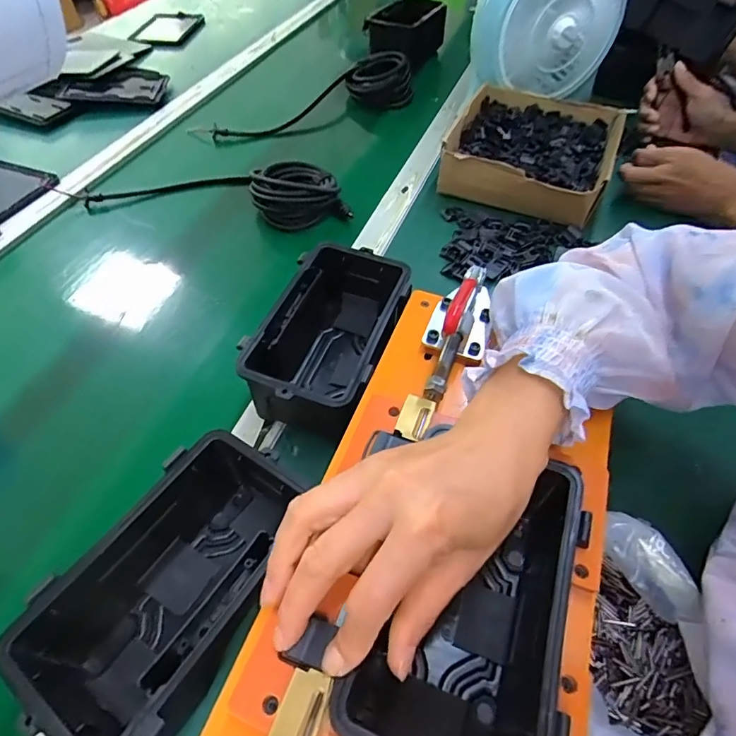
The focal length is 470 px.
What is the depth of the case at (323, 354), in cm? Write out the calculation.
Endpoints: (352, 249), (269, 423)
Real size ≈ 18.1 cm
Size in pixels = sqrt((352 - 269)^2 + (423 - 249)^2) = 193 px
Depth = focal length * real size / size in pixels = 470 * 18.1 / 193 = 44.1 cm
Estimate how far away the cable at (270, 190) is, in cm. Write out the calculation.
Endpoints: (86, 208), (323, 169)
Real size ≈ 32.5 cm
Size in pixels = sqrt((323 - 86)^2 + (208 - 169)^2) = 240 px
Depth = focal length * real size / size in pixels = 470 * 32.5 / 240 = 63.6 cm
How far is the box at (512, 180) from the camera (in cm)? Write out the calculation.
Endpoints: (446, 135), (612, 175)
Real size ≈ 23.9 cm
Size in pixels = sqrt((612 - 446)^2 + (175 - 135)^2) = 171 px
Depth = focal length * real size / size in pixels = 470 * 23.9 / 171 = 65.7 cm
